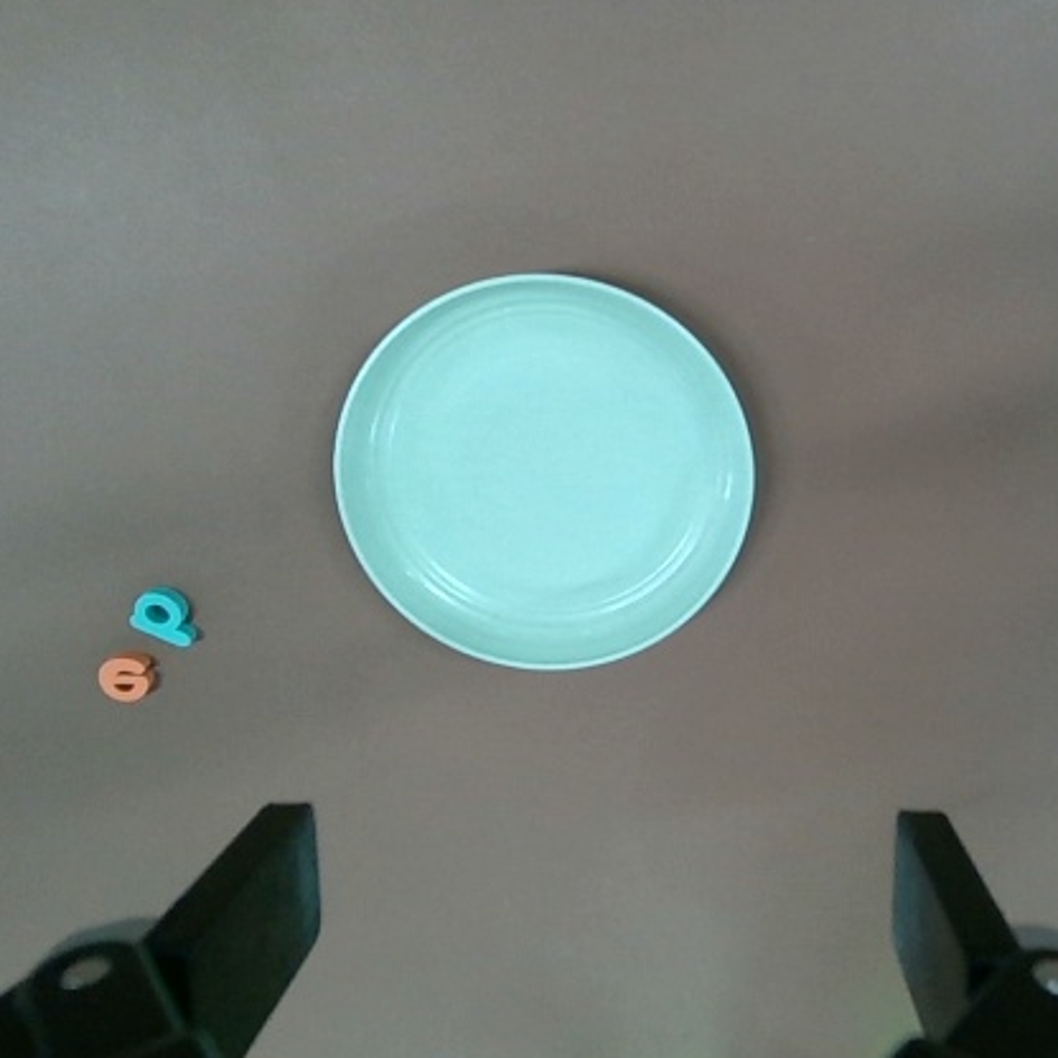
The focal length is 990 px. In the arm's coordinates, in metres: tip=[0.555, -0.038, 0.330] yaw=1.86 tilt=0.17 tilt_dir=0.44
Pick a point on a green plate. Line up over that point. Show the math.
Green plate: at (540, 474)
Going straight down, the gripper lands at: (632, 408)
Gap right in the image ≈ -0.046 m
Gap up in the image ≈ -0.033 m
Image right, in the arm's axes = (cos(yaw), sin(yaw)) = (cos(1.86), sin(1.86)) = (-0.285, 0.958)
Image up, in the arm's axes = (-sin(yaw), cos(yaw)) = (-0.958, -0.285)
Move = gap right * image right + gap up * image up = -0.046 * (-0.285, 0.958) + (-0.033) * (-0.958, -0.285) = (0.045, -0.035) m
Goal = tip + move = (0.555, -0.038) + (0.045, -0.035) = (0.600, -0.073) m
Length of the move = sqrt(0.045^2 + (-0.035)^2) = 0.057 m
Lined up already (within 0.02 m)? 0.057 >= 0.02, so no
